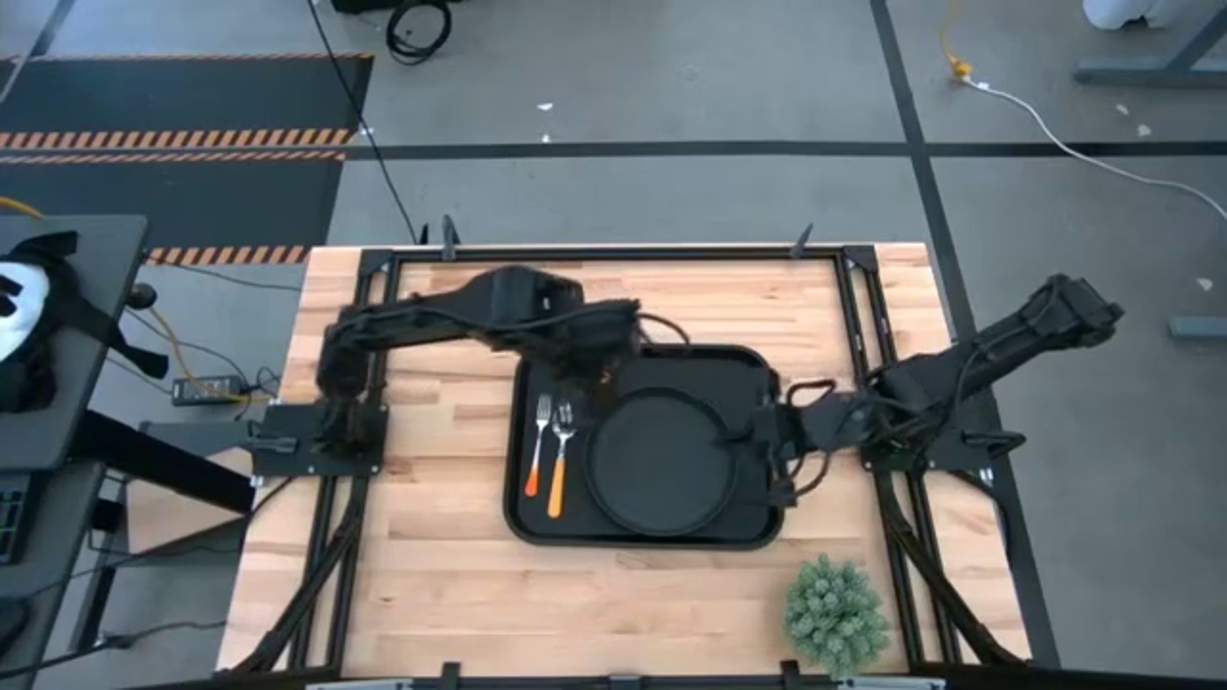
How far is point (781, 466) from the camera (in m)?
0.78
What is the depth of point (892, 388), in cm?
70.6
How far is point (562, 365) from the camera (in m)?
0.68
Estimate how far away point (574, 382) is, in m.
0.73
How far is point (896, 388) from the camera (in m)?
0.70
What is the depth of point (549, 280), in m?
0.62
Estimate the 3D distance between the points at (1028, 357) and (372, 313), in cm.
80.1
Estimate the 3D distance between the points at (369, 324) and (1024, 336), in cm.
71.9
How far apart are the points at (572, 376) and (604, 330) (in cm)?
13.9
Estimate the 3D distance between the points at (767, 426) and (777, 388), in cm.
9.0
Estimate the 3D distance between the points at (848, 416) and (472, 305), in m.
0.41
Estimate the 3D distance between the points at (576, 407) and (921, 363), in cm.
40.3
